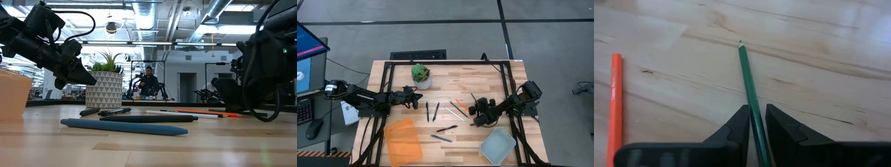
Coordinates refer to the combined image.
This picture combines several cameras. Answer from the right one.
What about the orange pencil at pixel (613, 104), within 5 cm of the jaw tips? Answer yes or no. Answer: no
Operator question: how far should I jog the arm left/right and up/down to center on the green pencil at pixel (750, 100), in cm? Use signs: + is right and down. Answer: (-0.5, -0.5)
